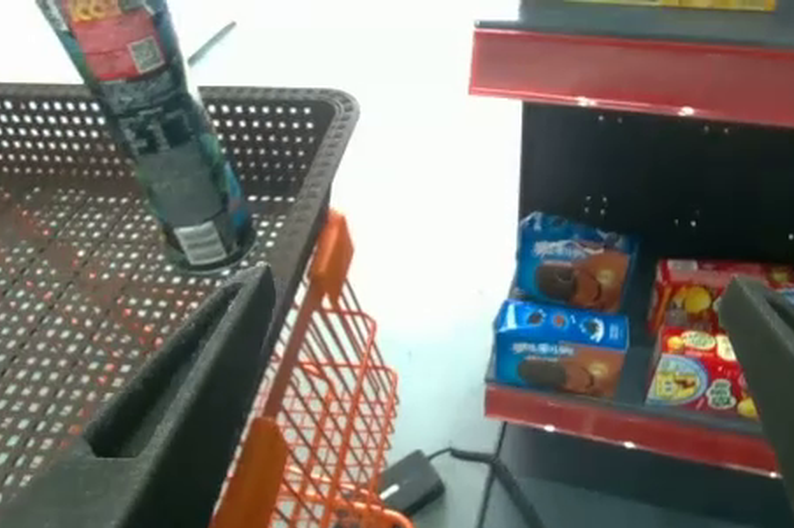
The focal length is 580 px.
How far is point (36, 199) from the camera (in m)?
0.485
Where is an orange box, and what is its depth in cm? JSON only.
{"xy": [691, 281], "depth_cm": 63.1}
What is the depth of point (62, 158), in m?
0.481
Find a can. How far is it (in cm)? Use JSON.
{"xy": [118, 35], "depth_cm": 28.2}
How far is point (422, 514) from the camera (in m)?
1.024
